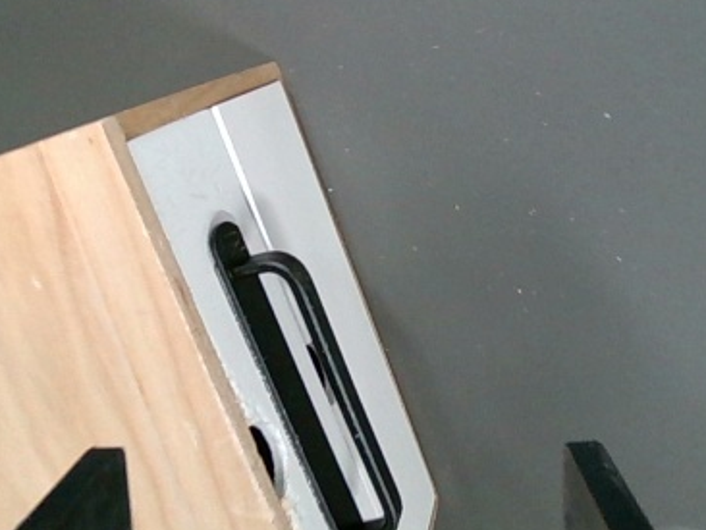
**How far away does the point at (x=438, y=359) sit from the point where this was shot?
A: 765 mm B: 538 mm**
B

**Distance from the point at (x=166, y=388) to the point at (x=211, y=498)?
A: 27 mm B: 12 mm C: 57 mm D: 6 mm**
C

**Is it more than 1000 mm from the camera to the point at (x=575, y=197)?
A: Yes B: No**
B

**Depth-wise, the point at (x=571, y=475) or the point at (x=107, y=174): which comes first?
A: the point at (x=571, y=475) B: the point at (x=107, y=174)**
A

